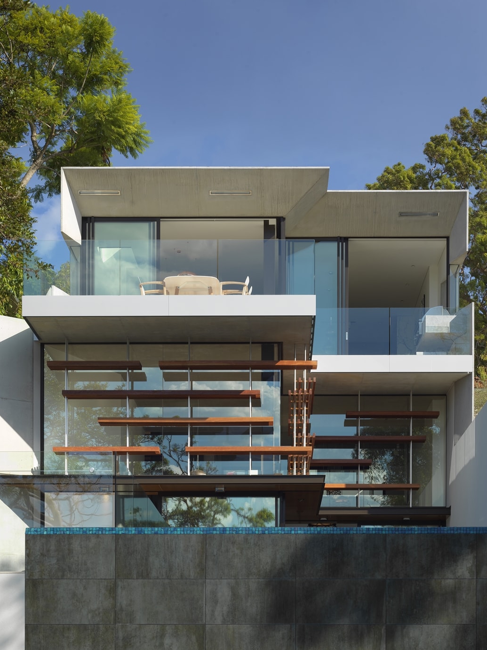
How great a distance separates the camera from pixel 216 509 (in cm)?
1366

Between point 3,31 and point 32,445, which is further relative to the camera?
point 3,31

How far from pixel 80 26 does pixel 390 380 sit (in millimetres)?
16895

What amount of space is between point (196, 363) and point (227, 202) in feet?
12.6

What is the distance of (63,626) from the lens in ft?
26.5

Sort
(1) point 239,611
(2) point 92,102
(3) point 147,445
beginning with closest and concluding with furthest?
1. (1) point 239,611
2. (3) point 147,445
3. (2) point 92,102

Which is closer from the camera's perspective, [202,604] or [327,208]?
[202,604]

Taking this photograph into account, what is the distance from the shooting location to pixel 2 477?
35.5ft

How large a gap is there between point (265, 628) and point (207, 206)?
35.4 feet

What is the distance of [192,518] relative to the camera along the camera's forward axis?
13934 mm

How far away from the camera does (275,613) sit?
8.08 m

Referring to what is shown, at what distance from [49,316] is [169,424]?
2906 millimetres

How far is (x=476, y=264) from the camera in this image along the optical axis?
29.8 m

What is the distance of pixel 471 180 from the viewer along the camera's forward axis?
31.2 meters

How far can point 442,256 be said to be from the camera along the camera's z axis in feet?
61.3

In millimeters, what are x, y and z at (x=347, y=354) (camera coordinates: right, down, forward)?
(2147, 600, 16627)

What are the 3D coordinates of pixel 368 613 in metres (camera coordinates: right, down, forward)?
(1.26, 2.90, 8.11)

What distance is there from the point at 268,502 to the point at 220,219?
6503 mm

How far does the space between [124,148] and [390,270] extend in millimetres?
11268

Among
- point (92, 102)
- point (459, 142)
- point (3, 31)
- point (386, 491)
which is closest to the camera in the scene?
point (386, 491)

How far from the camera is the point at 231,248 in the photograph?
47.9 feet

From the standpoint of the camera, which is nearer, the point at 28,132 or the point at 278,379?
the point at 278,379

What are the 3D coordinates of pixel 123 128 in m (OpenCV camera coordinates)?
(-3.96, -6.49, 26.64)
